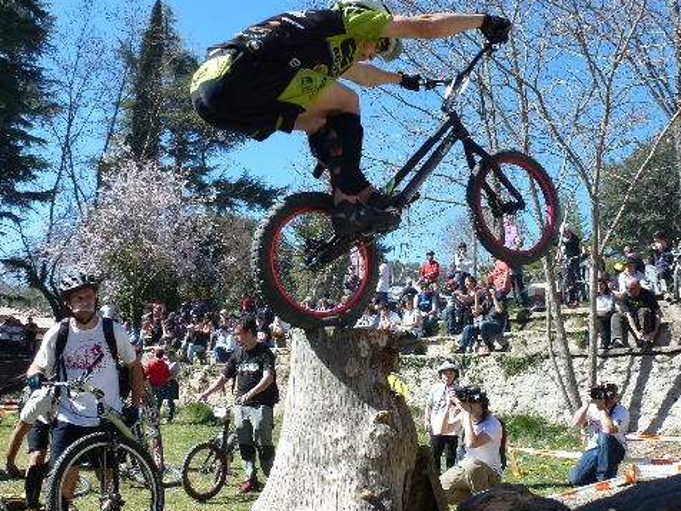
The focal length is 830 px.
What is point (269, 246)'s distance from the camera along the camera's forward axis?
4.67m

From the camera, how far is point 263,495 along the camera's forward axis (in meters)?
4.33

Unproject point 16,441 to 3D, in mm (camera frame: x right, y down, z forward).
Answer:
(-2558, 1471, 6566)

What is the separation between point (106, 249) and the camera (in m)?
30.8

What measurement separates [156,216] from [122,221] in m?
1.41

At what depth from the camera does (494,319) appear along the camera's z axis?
15.5 m

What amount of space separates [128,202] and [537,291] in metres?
18.0

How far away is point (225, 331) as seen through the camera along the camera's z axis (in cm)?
2107

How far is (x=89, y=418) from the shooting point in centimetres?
583

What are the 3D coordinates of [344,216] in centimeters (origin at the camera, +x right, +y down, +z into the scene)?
(2, -22, 476)

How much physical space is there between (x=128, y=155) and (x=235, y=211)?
5.87 metres

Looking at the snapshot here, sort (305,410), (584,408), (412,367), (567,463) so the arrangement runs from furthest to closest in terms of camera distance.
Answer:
(412,367), (567,463), (584,408), (305,410)

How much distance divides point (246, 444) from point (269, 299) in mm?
5030

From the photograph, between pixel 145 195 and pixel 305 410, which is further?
pixel 145 195

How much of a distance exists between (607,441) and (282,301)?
4.02 meters

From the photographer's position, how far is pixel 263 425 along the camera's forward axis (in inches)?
356

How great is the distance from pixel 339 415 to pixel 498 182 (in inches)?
89.7

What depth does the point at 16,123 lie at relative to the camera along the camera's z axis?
3245 centimetres

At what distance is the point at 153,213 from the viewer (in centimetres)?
3309

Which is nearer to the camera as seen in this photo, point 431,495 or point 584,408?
point 431,495

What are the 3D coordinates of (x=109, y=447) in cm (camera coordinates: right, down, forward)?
(-159, 132, 570)

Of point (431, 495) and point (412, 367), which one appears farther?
point (412, 367)

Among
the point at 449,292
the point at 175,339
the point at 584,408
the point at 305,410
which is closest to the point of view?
the point at 305,410
